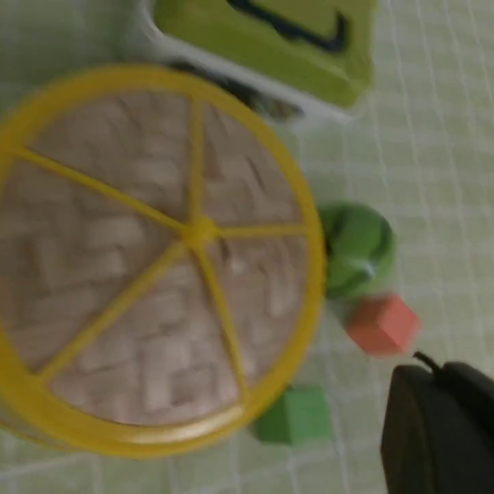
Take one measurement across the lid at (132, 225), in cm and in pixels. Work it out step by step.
True size ≈ 20.5 cm
Opposite edges: (104, 453), (153, 67)
Size in pixels = √((153 - 104)² + (453 - 67)²) = 389 px
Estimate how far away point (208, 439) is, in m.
0.31
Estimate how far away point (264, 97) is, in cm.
46.0
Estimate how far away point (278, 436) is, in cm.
40.8
